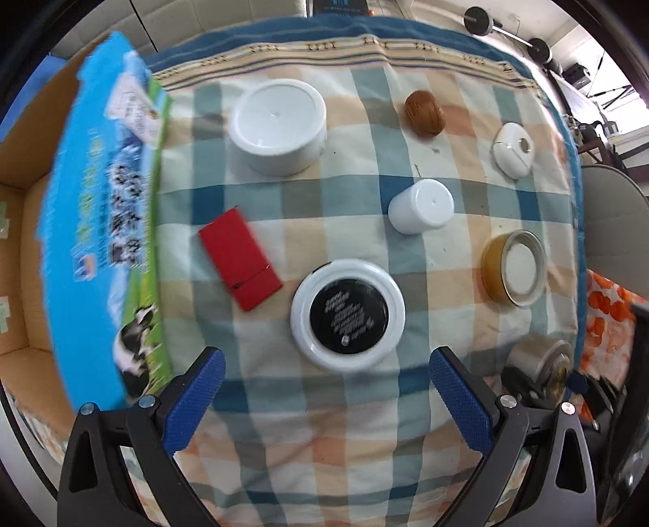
How much distance lies between the spot at pixel (x=333, y=453) and the black-lidded jar at (x=348, y=315), point to point?
Roughly 0.130 m in a straight line.
depth of the black-lidded jar at (x=348, y=315)
0.156 m, roughly.
Say which is nearer to the lens: the spot at pixel (x=419, y=333) or the spot at pixel (x=117, y=333).
The spot at pixel (x=117, y=333) is closest.
